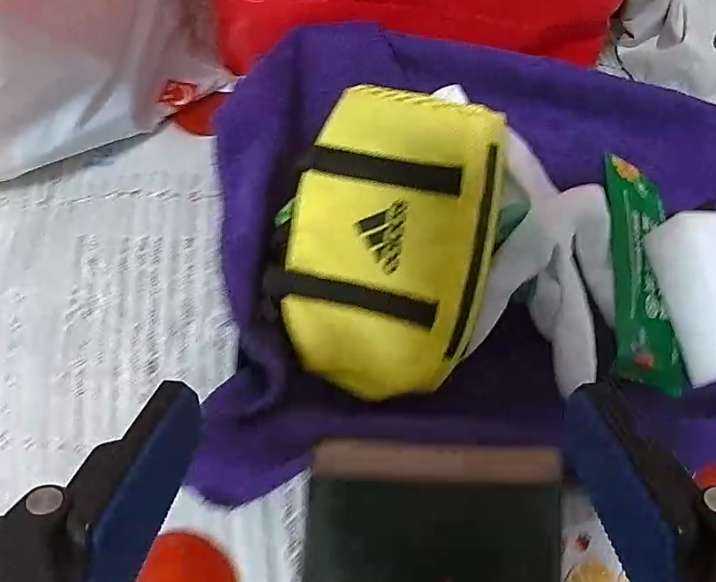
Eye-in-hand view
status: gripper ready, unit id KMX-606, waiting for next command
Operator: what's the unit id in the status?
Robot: the unit id is KMX-606.
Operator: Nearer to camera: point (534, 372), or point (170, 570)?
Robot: point (170, 570)
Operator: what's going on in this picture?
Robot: a small yellow adidas bag sits on a purple cloth with a whitish soft item and a green packet beside it, and gripper fingers show at the bottom corners.
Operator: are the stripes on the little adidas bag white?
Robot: no, they're black
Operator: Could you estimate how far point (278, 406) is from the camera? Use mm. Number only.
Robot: 175
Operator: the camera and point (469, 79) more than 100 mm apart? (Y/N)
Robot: Y
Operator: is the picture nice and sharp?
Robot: not really, it's a bit soft and blurry, especially toward the bottom.
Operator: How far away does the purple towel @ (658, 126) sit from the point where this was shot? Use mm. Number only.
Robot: 286
